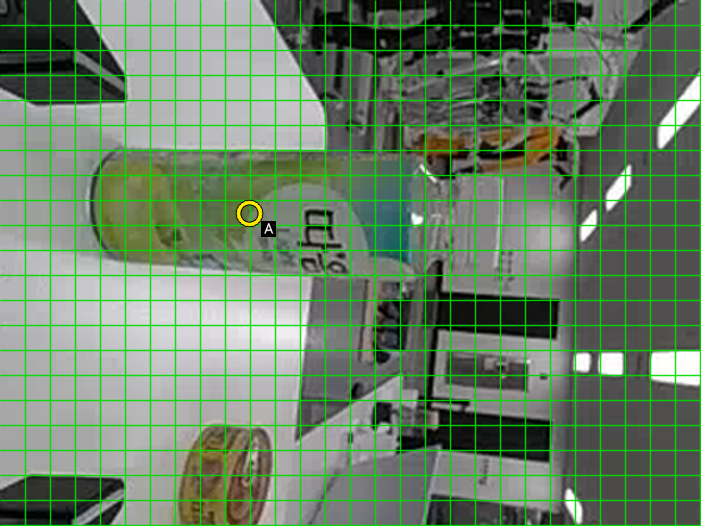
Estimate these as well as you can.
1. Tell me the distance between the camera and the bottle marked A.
0.219 m
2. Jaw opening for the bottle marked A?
0.052 m
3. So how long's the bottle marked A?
0.159 m
